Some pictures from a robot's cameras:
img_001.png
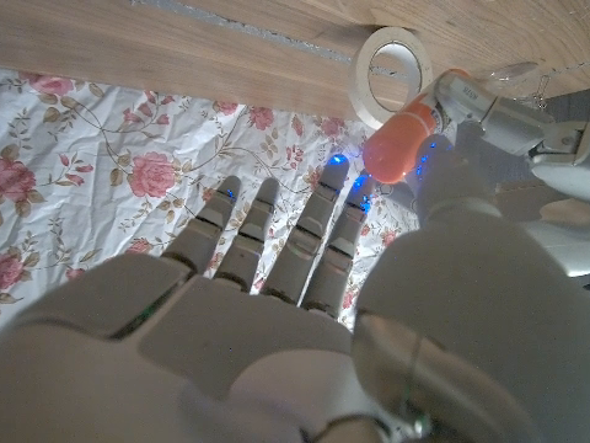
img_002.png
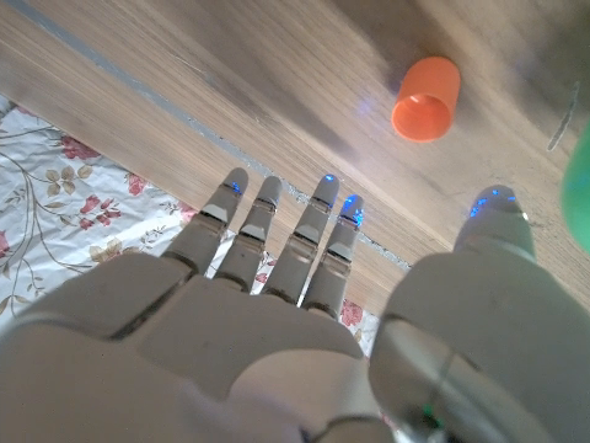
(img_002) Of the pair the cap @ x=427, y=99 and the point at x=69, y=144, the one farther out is the point at x=69, y=144.
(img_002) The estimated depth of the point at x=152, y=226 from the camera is 465 mm.
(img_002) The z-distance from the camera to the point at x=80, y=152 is 452 mm.
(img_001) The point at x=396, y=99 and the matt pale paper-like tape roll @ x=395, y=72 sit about 155 mm from each other.
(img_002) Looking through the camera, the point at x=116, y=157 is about 426 mm away.
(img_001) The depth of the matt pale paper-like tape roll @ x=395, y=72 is 490 mm.
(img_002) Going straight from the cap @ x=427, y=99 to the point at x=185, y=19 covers 146 mm.
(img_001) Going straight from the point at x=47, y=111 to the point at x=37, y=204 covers 134 mm.
